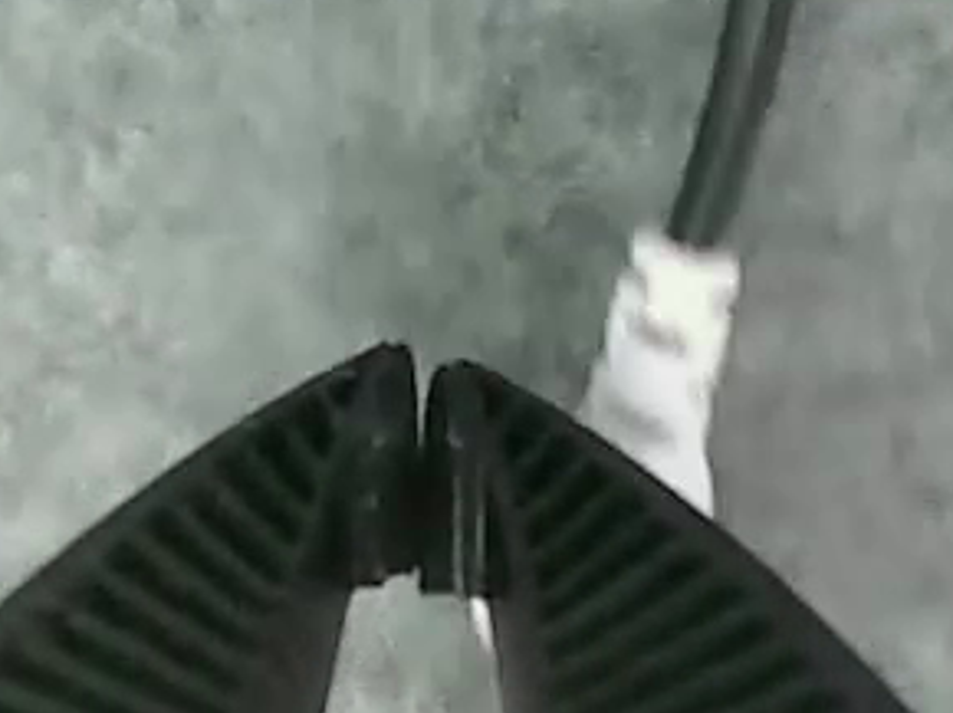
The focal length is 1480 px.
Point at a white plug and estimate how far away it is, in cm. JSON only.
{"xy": [675, 300], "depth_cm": 12.4}
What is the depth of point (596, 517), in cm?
10.4
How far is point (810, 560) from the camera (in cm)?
13.4
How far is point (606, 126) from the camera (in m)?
0.120
